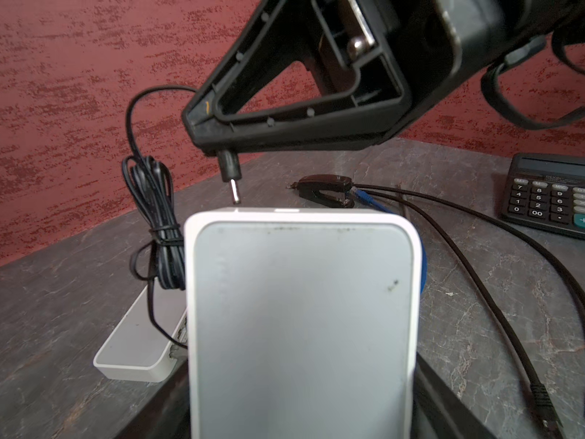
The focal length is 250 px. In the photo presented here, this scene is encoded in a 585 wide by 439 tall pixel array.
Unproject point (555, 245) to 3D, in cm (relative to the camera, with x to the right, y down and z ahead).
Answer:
(32.1, 2.9, 29.1)

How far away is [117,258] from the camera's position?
0.39m

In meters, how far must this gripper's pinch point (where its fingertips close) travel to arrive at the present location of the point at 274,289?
0.04

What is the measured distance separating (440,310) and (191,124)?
0.27m

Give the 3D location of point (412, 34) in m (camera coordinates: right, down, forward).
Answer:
(0.034, -0.049, 0.069)

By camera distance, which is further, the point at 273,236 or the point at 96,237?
the point at 96,237

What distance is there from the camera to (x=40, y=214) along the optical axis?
1.471 ft

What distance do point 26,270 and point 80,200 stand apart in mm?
136

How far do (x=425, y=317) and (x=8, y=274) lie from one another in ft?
1.94

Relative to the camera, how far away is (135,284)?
0.34 meters

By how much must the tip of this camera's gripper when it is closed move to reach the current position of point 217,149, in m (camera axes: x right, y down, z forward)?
(-0.032, -0.076, 0.004)

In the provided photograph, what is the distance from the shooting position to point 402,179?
461mm

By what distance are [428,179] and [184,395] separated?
1.585 feet

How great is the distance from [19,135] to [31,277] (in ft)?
0.68

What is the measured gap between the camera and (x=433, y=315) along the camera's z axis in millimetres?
243

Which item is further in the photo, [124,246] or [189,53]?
[189,53]

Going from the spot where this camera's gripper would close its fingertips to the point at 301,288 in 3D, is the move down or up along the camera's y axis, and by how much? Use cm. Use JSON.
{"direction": "up", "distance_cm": 3.1}

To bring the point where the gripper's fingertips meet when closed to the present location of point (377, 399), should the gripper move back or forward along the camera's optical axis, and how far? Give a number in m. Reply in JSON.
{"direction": "back", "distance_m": 0.021}

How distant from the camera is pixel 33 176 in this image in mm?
424

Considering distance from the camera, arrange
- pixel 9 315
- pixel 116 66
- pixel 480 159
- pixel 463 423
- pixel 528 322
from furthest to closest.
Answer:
pixel 480 159, pixel 116 66, pixel 9 315, pixel 528 322, pixel 463 423

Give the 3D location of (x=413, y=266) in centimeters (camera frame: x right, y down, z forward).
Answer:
(3.5, 1.3, 7.1)

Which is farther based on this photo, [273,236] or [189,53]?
[189,53]

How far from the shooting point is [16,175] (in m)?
0.41

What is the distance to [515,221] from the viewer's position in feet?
1.06

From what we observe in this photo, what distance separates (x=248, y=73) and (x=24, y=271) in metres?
0.51

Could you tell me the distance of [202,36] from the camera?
50.5 centimetres

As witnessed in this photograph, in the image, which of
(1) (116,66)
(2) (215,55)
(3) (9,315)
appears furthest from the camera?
(2) (215,55)
